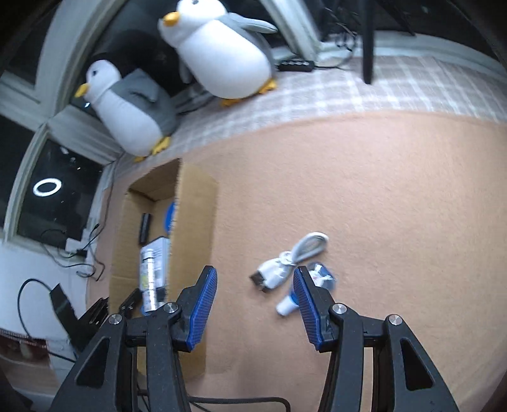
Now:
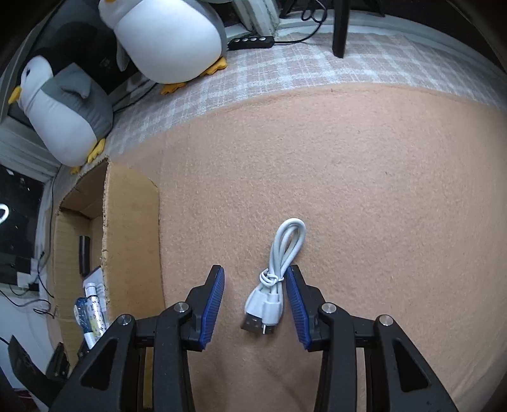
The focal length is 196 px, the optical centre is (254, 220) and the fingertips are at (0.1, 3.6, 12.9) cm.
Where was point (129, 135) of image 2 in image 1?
[193, 138]
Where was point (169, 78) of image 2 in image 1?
[227, 95]
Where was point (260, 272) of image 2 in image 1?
[282, 252]
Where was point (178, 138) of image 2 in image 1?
[234, 146]
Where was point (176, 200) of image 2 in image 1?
[229, 194]
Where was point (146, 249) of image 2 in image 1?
[202, 228]
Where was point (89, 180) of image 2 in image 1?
[161, 172]
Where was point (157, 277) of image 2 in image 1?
[207, 249]
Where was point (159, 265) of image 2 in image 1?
[210, 240]
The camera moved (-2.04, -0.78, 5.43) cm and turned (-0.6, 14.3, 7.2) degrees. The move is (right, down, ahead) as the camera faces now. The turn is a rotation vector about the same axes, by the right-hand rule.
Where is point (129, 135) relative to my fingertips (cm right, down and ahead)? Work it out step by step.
Match in image 1: (193, 138)
Lens distortion: too large to triangulate
Estimated depth ~ 22.9 cm
Right of the camera ~ -18.7 cm
Down from the camera ~ -12.6 cm
From the fingertips = (right, down, depth) - fingertips = (-18.7, -12.6, 22.9) - (0.1, 3.6, 12.9) = (-18.8, -16.2, 10.0) cm
Between the fingers? no
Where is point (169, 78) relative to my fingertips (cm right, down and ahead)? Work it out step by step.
Match in image 1: (227, 95)
Lens distortion: too large to triangulate
Estimated depth ~ 18.8 cm
Right of the camera ~ -11.1 cm
Down from the camera ~ -18.4 cm
From the fingertips = (right, down, depth) - fingertips = (-11.1, -18.4, 18.8) - (0.1, 3.6, 12.9) = (-11.2, -22.0, 5.9) cm
Between the fingers? no
